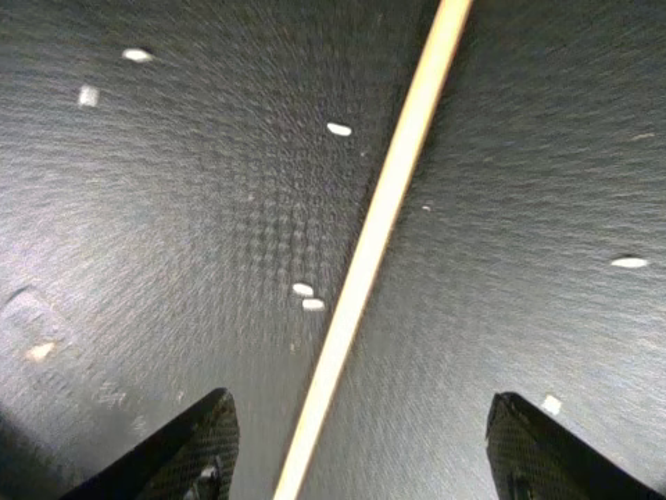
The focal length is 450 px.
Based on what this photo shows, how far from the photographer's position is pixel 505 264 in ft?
0.443

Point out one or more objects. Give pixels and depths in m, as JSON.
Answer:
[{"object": "thin wooden chopstick", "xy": [375, 250], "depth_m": 0.143}]

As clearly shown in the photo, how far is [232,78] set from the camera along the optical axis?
132mm

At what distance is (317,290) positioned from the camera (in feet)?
0.504

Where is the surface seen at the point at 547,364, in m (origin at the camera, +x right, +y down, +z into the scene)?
(0.072, 0.038, 0.145)

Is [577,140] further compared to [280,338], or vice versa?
[280,338]

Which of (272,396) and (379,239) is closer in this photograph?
(379,239)

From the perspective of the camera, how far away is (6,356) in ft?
0.649

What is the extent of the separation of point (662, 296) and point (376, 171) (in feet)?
0.308

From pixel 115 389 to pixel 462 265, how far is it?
151mm

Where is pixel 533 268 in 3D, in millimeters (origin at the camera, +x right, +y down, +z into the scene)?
(61, 6, 134)

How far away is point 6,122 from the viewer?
15.4 centimetres

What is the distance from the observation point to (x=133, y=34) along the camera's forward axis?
5.24 inches

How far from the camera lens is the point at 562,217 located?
0.126m

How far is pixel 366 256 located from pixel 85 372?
0.133 meters

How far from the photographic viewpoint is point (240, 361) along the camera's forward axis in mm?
173

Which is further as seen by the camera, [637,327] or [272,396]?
[272,396]

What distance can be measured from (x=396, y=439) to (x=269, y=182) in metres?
0.108
